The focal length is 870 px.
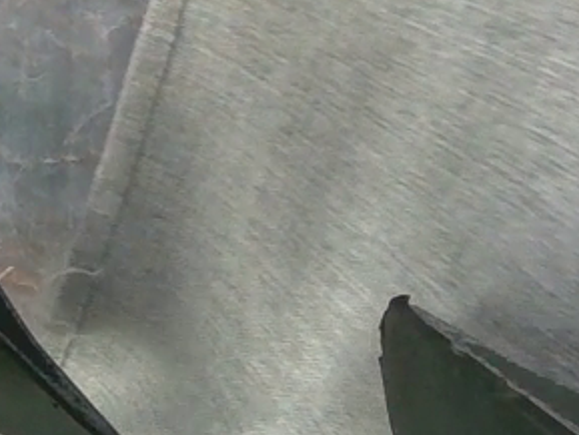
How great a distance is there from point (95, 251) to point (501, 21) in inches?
6.31

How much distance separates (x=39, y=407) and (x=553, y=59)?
0.139 meters

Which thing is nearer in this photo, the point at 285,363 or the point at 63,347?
the point at 285,363

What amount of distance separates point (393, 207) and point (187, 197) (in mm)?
75

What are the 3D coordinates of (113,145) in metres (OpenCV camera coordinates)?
(-0.056, -0.023, 0.270)

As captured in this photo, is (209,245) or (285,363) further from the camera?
(209,245)

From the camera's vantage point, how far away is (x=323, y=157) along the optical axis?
199mm

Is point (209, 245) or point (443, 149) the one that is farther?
point (209, 245)

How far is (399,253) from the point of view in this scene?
18.2cm

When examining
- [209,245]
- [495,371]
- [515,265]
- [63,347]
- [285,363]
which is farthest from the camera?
[63,347]

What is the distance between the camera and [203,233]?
0.766ft

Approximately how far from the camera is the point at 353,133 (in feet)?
0.634

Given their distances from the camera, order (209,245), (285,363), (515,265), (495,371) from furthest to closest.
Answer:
(209,245)
(285,363)
(515,265)
(495,371)

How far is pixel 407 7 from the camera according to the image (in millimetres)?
183

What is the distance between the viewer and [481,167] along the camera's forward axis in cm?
16.8

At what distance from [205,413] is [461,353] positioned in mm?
119

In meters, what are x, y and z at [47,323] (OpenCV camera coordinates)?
(-0.088, 0.039, 0.305)

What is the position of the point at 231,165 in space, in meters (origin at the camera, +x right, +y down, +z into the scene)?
(-0.016, -0.013, 0.224)

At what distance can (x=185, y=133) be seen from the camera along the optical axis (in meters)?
0.241

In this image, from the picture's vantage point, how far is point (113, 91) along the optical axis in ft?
0.903

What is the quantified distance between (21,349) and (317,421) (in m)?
0.072

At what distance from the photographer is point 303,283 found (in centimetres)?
20.3

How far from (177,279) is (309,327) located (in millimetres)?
55
